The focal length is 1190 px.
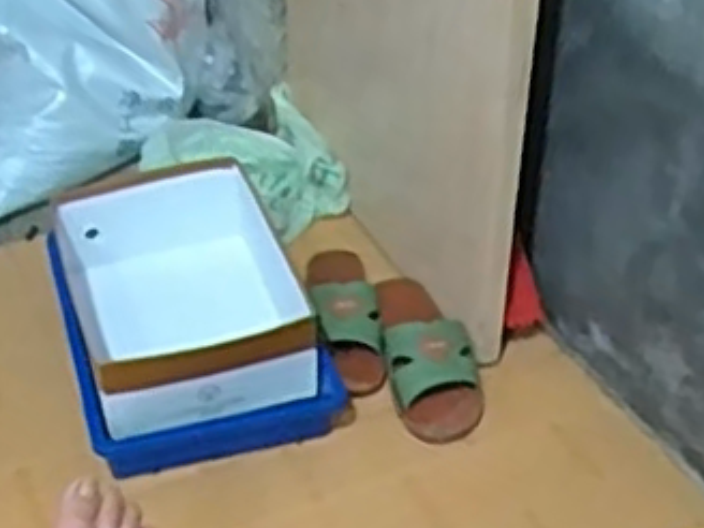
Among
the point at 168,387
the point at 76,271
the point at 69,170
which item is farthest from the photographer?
the point at 69,170

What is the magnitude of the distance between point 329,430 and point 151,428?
0.18 m

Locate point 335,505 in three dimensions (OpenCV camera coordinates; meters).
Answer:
(-0.017, 0.232, 1.153)

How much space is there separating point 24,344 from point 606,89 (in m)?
0.64

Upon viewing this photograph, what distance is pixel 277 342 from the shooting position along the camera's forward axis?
116.2 cm

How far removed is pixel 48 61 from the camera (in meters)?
1.41

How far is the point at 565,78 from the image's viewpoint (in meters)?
1.15

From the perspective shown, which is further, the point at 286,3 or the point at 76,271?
the point at 286,3

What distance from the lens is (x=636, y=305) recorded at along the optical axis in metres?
1.16

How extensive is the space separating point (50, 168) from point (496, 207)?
597 mm

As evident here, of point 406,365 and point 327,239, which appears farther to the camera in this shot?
point 327,239

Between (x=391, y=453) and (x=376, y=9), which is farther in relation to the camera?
(x=376, y=9)

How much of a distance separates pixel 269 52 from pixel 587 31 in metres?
0.53

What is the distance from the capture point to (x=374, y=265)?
1368 mm

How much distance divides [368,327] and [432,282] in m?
0.08

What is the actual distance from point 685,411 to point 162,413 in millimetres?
483

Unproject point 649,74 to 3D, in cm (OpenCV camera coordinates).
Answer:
(24.8, -16.0, 104.3)

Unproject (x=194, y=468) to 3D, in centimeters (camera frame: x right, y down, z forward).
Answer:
(-14.9, 19.4, 111.9)

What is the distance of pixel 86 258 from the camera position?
4.199ft

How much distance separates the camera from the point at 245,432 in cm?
113.9

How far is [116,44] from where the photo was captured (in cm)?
141.7

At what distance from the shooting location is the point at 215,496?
1.12 metres

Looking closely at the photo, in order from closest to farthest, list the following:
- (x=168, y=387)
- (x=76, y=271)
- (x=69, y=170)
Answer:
(x=168, y=387) → (x=76, y=271) → (x=69, y=170)
